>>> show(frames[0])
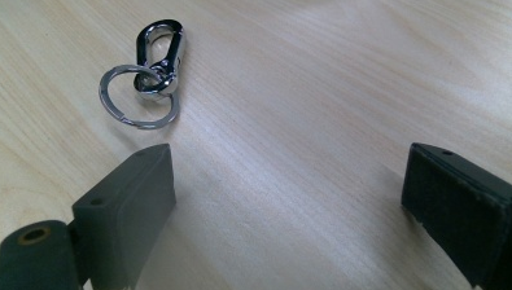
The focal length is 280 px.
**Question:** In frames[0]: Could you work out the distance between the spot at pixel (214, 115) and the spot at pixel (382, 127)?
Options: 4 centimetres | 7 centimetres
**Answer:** 7 centimetres

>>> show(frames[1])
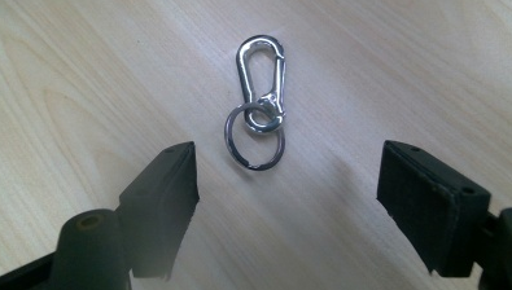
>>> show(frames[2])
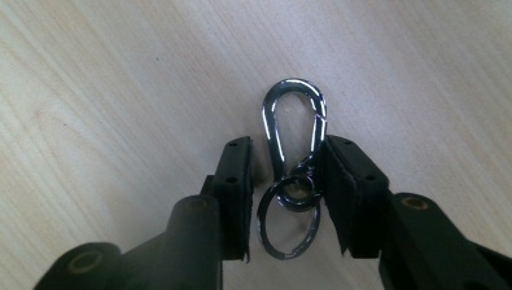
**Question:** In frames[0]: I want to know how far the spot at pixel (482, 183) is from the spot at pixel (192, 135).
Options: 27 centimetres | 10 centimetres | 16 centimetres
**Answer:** 10 centimetres

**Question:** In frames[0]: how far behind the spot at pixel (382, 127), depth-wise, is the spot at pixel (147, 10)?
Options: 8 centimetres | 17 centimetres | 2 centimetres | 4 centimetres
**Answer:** 4 centimetres

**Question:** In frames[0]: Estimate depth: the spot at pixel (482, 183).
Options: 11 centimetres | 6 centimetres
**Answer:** 6 centimetres

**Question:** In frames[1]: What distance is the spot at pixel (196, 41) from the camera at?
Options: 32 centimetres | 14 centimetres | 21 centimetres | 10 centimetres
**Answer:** 14 centimetres

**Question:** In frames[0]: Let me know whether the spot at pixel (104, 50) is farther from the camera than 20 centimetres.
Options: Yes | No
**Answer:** No

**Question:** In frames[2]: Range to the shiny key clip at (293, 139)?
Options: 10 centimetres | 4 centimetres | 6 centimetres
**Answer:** 10 centimetres

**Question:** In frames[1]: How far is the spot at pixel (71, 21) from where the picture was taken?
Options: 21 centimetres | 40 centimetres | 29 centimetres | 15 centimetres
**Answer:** 15 centimetres

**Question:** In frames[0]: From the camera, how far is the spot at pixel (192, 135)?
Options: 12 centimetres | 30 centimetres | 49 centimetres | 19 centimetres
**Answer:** 12 centimetres

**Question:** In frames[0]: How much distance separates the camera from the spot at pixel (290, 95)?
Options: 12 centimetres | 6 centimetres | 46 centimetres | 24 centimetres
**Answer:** 12 centimetres

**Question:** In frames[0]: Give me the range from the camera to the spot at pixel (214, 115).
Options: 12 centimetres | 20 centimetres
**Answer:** 12 centimetres

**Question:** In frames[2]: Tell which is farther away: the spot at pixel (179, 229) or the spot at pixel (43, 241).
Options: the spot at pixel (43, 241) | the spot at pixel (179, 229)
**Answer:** the spot at pixel (43, 241)

